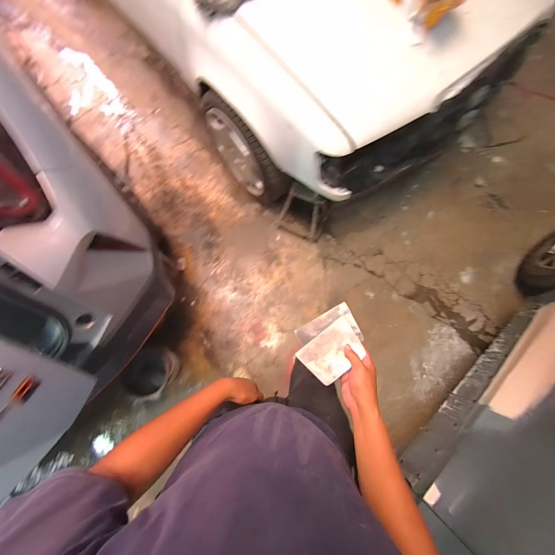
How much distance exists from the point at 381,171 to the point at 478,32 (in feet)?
1.845

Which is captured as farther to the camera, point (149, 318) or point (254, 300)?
point (254, 300)

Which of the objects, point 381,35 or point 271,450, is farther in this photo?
point 381,35

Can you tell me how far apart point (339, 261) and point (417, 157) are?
0.685 meters

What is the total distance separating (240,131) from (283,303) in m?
0.948

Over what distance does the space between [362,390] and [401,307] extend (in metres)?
1.197

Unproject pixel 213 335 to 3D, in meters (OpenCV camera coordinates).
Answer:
(-0.388, 0.354, 1.454)

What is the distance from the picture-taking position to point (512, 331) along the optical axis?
1.176 m

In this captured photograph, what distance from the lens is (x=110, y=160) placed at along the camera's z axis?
1664 millimetres

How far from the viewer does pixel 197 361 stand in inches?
55.86

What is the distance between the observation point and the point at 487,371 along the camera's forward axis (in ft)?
3.632

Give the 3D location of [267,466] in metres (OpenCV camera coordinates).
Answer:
(-0.013, 0.244, 0.309)

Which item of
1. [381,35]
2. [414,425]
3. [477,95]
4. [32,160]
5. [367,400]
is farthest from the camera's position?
[414,425]

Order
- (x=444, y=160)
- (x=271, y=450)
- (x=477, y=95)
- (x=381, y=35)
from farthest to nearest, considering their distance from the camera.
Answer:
(x=444, y=160)
(x=477, y=95)
(x=381, y=35)
(x=271, y=450)

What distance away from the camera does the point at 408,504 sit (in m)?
0.374

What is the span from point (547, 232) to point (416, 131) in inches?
51.26

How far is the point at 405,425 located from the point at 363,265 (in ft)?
3.180

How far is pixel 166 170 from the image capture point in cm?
170.3

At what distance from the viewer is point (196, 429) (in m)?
0.455

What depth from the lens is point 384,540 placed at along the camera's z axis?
270 mm

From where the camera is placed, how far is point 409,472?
0.965m

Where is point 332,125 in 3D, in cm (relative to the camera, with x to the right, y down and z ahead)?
(20.1, -55.9, 87.7)

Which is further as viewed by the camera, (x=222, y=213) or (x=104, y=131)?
(x=104, y=131)
